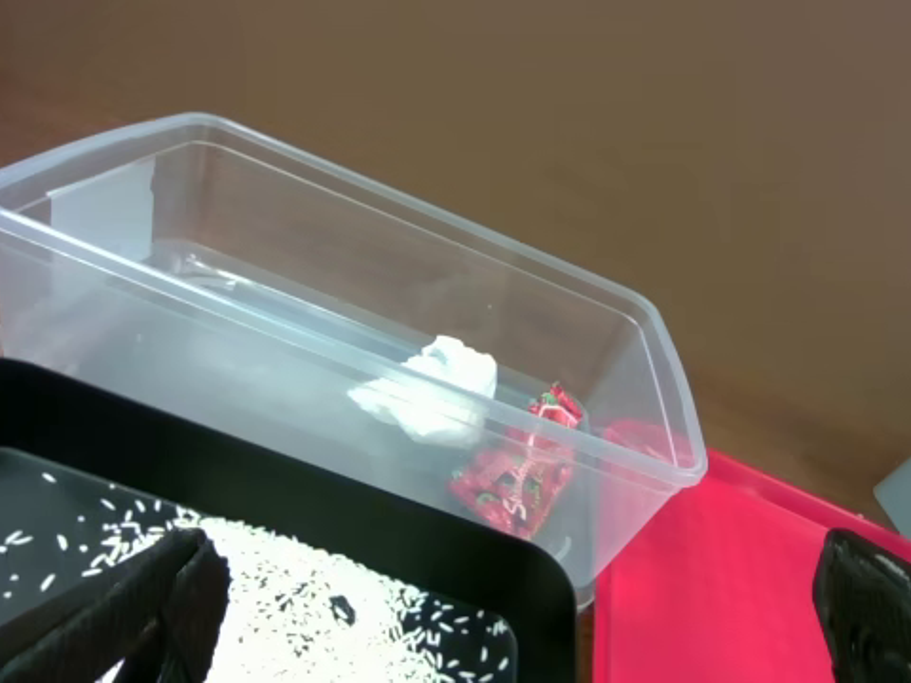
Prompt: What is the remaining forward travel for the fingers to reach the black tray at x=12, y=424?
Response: The black tray at x=12, y=424: 14.2 cm.

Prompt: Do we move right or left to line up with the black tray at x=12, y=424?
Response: Easy: left.

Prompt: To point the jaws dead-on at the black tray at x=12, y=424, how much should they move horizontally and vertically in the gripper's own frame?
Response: You'd move 21.2 cm left and 7.0 cm down.

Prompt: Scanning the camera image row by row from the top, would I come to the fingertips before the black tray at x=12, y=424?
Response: No.

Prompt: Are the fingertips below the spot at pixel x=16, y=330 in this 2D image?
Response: Yes.

